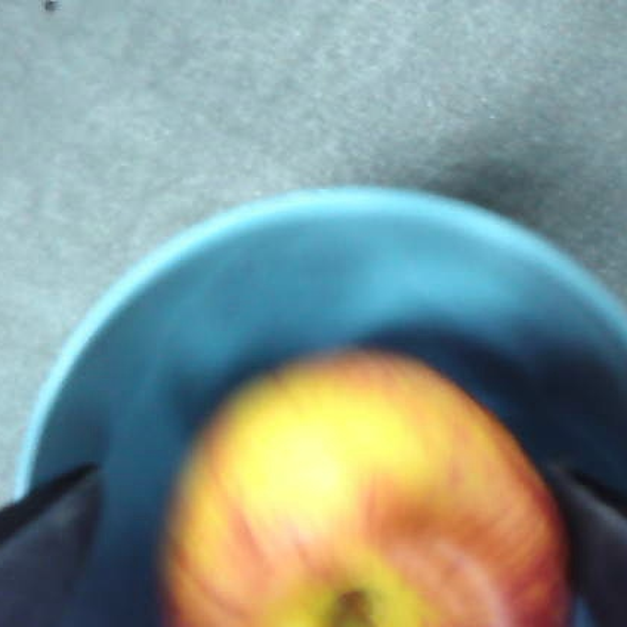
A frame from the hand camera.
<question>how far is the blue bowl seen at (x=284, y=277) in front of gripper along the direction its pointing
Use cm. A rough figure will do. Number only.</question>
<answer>2</answer>
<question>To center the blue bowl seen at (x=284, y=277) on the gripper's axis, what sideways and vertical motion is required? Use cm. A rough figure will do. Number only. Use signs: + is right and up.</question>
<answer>(-1, 4)</answer>
